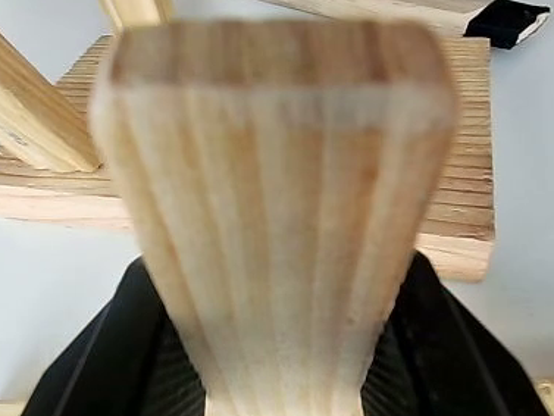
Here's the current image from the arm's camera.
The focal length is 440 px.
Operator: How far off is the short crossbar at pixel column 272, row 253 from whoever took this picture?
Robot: 2.1 inches or so.
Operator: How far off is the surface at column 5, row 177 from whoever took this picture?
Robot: 8.2 inches or so.
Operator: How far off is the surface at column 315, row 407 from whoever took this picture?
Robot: 3.2 inches or so.
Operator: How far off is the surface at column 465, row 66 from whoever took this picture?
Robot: 8.6 inches or so.
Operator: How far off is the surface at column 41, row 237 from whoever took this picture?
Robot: 8.4 inches or so.
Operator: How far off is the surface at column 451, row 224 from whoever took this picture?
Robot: 6.3 inches or so.
